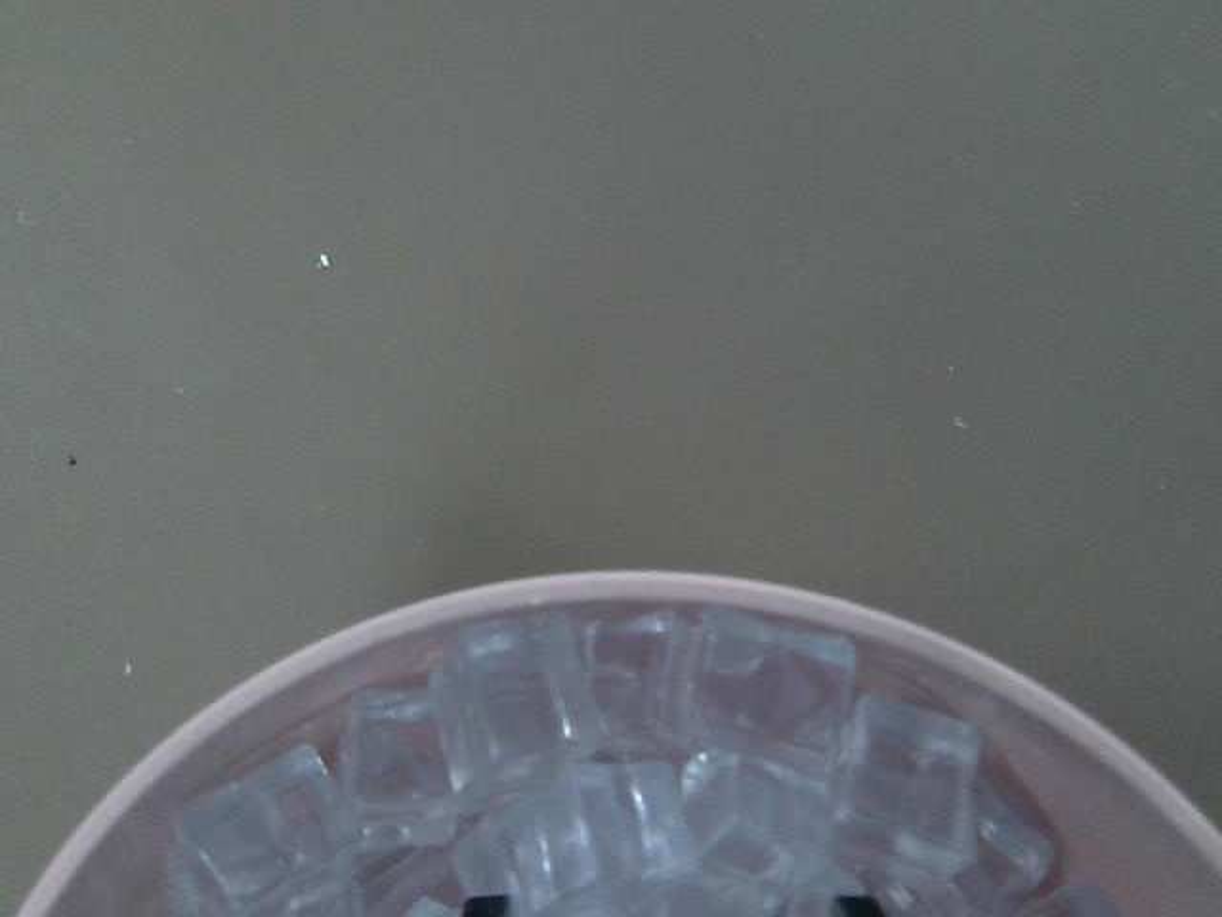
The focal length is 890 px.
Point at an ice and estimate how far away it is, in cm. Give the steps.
Location: (392, 765)
Edge pixels: (396, 690), (396, 845)
Apparent span = 845 - 690 = 155 px
Physical span ≈ 2.5 cm
Distance = focal length * physical span / apparent span = 890 * 2.5 / 155 = 14.4 cm
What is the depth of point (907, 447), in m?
0.210
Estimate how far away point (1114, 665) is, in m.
0.207
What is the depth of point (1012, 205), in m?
0.209
